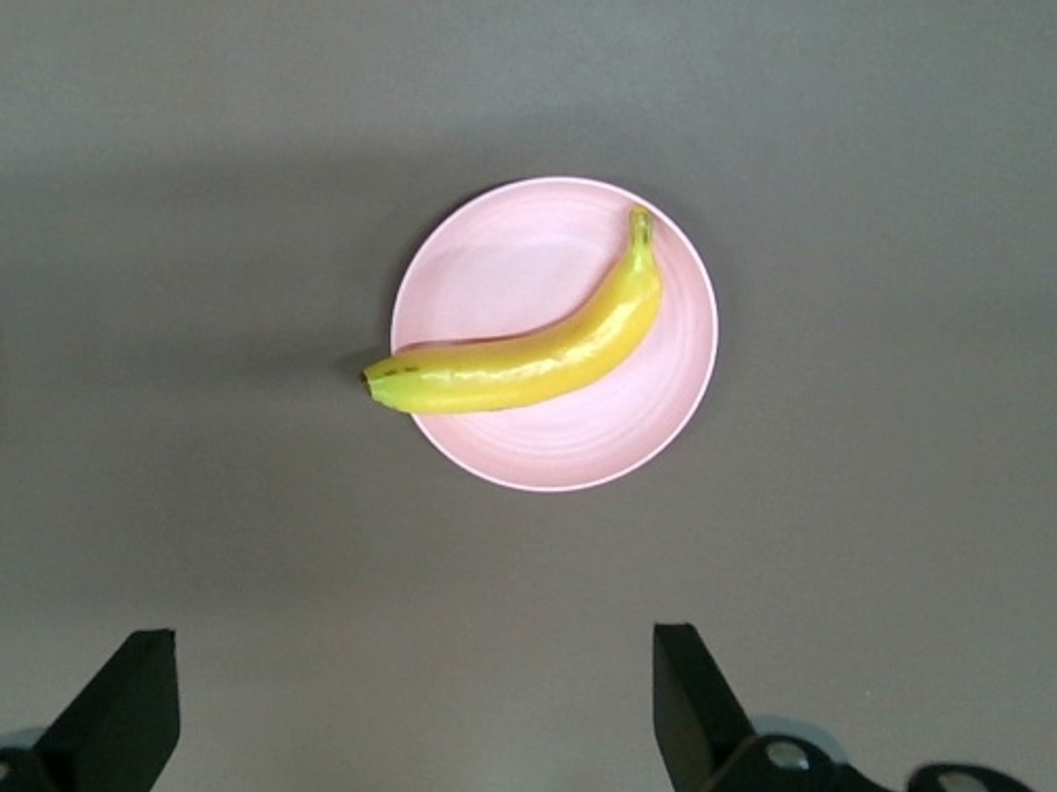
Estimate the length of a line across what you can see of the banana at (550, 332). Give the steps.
Physical span ~ 16.2 cm
Edges: (418, 412), (656, 269)
Span in the image = sqrt((656 - 418)**2 + (412 - 269)**2) = 278 px
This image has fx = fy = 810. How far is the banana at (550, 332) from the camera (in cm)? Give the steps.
Distance from the camera = focal length * physical span / span in the image = 810 * 16.2 / 278 = 47.2 cm
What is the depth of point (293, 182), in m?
0.488
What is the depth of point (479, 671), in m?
0.582
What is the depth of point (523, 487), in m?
0.521
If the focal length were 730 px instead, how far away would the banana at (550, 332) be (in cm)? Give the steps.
Distance from the camera = focal length * physical span / span in the image = 730 * 16.2 / 278 = 42.5 cm
